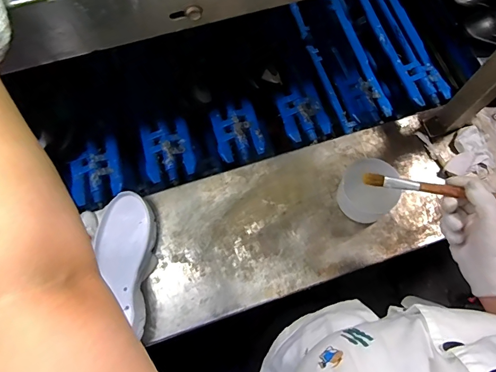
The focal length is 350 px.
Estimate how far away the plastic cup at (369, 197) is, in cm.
59.1
